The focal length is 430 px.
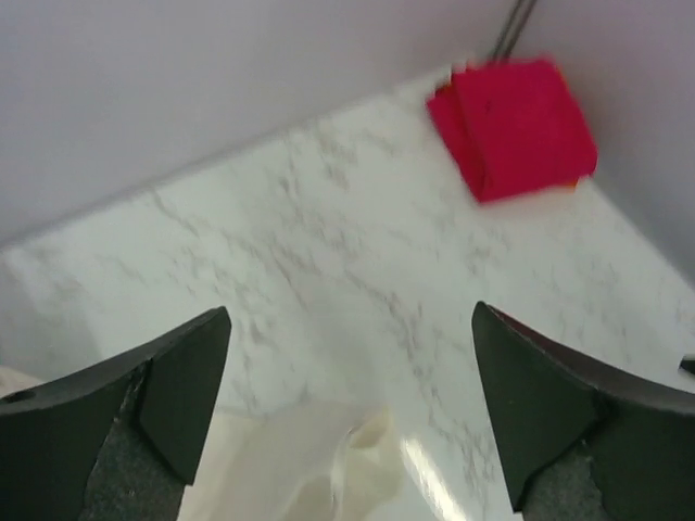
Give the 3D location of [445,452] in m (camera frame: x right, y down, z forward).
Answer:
(0.111, 0.228, 0.509)

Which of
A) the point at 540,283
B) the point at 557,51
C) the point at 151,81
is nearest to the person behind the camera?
the point at 151,81

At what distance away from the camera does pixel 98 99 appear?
0.47 m

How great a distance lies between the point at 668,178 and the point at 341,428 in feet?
2.03

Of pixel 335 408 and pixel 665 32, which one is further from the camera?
pixel 665 32

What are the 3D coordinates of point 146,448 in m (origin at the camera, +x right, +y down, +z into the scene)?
(-0.044, 0.040, 0.090)

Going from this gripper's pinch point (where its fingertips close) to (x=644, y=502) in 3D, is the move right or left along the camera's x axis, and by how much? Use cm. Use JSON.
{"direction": "right", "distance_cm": 4.6}

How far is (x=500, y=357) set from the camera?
12.0 centimetres

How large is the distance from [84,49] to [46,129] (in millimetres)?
108

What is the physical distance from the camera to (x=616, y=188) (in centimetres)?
70.6

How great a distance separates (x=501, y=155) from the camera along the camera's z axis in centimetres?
61.6

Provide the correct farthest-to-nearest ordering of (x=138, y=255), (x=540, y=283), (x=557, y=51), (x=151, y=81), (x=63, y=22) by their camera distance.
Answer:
(x=557, y=51)
(x=540, y=283)
(x=138, y=255)
(x=151, y=81)
(x=63, y=22)

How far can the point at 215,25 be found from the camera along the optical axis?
0.47 metres

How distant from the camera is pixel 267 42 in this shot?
0.53 metres

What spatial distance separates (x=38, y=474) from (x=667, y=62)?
0.78 m

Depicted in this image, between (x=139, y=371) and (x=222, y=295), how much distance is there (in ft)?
1.61

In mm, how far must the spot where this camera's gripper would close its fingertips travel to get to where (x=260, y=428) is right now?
407

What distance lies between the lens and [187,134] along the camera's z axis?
0.58 m

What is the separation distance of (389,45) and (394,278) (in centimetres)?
36.1

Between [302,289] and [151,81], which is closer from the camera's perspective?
[151,81]

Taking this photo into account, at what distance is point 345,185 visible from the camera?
65.2cm

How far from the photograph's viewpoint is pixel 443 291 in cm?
59.5

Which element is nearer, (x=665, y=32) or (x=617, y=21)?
(x=665, y=32)

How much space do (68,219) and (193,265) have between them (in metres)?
0.19

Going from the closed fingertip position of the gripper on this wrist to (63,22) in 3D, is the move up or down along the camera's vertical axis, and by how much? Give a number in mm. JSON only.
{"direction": "up", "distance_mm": 240}

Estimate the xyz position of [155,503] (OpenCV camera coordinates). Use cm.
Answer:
(-4.4, 5.4, 9.4)

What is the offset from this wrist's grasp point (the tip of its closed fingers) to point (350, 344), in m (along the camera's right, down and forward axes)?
(-0.003, 0.088, 0.402)
